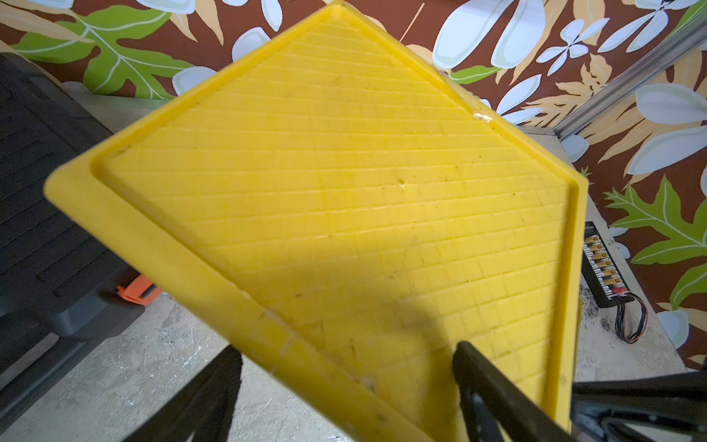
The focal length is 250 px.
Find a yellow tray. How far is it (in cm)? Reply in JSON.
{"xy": [344, 172], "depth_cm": 11.8}
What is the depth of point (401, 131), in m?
0.139
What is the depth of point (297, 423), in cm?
25.4
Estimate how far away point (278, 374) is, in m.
0.076
